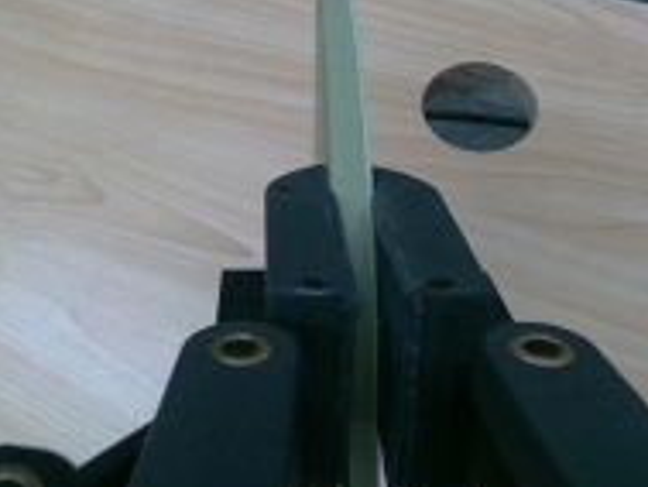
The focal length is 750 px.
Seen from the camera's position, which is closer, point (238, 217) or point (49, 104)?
point (238, 217)

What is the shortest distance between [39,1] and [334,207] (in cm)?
34.1

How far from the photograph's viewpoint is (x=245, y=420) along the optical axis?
64 millimetres

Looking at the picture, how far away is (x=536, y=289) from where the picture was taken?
289mm

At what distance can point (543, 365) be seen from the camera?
7.2 centimetres

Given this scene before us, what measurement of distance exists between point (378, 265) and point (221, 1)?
309 mm

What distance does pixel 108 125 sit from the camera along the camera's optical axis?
33.6 cm

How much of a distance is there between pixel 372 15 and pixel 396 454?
1.002 ft

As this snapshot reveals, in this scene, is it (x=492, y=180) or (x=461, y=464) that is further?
(x=492, y=180)

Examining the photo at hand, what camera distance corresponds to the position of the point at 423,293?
0.262 feet

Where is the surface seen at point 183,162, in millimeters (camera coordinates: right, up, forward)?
(-62, 36, 324)

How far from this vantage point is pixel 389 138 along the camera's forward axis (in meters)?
0.325

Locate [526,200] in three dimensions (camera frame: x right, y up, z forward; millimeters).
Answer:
(82, 18, 307)

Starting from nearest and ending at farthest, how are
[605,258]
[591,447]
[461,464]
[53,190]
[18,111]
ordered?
[591,447], [461,464], [605,258], [53,190], [18,111]

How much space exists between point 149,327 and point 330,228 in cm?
21.1

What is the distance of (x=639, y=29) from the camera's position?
1.135 ft

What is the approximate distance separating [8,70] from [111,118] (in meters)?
0.067

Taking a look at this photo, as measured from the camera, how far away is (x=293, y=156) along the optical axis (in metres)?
0.323

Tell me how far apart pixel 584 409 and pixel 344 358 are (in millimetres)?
25

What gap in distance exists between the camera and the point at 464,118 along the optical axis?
34.0 centimetres

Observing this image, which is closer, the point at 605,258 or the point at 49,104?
the point at 605,258

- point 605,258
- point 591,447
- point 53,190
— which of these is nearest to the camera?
point 591,447

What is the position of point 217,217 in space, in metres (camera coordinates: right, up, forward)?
(-0.045, 0.011, 0.310)
